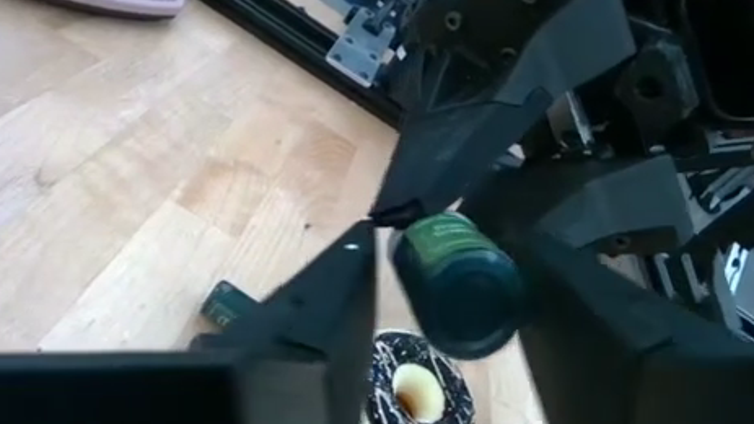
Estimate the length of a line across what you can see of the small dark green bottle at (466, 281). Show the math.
Actual size ≈ 1.8 cm
Edge pixels: (412, 305), (514, 261)
Apparent size = √((514 - 412)² + (305 - 261)²) = 111 px
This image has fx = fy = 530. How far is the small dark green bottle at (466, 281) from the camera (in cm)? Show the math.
Depth = focal length · actual size / apparent size = 530 · 1.8 / 111 = 8.6 cm
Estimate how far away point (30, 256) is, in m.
0.235
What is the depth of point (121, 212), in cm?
27.9
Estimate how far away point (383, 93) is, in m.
0.513
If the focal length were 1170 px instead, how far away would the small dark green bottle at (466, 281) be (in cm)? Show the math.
Depth = focal length · actual size / apparent size = 1170 · 1.8 / 111 = 19.0 cm
